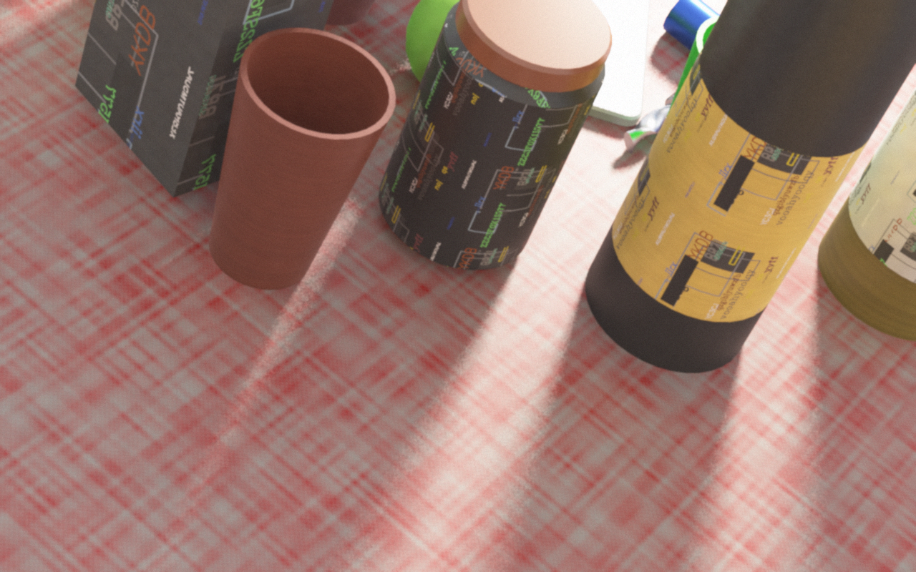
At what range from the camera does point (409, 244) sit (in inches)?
41.67

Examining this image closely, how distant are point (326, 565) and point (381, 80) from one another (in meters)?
0.22

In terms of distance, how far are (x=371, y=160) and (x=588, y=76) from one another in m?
0.16

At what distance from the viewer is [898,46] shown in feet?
3.01

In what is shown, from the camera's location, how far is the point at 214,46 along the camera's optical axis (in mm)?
973

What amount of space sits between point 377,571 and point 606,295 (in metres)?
0.21

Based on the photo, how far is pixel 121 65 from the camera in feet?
3.39

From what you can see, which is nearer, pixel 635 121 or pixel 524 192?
pixel 524 192

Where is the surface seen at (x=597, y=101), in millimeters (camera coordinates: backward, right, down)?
(-1178, 77, -102)

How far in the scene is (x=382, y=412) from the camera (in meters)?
0.99

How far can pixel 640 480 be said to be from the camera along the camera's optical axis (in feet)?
3.31

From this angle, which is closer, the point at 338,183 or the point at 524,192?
the point at 338,183

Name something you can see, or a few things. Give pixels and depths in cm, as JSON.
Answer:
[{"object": "jar", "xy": [493, 126], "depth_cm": 99.3}]

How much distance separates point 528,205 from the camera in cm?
103.9

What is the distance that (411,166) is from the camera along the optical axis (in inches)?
40.83

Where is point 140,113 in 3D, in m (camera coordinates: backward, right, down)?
(-1.036, -0.154, -0.084)

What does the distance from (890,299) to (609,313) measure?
0.16 metres

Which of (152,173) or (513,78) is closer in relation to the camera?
(513,78)
